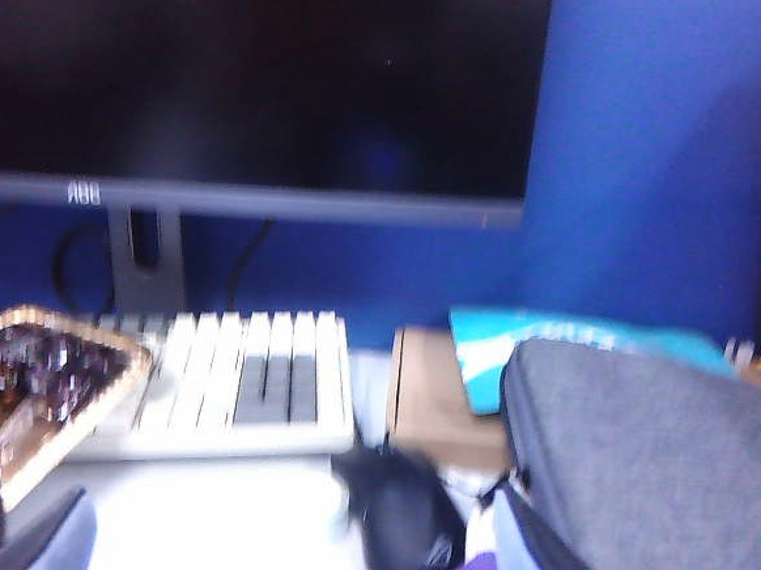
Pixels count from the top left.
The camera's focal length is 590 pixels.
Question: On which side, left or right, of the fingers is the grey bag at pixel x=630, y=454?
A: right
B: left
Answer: A

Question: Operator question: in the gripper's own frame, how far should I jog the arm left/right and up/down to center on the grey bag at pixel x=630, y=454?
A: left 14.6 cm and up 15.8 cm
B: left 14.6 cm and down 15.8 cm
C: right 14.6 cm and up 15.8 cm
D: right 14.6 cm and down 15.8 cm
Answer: D

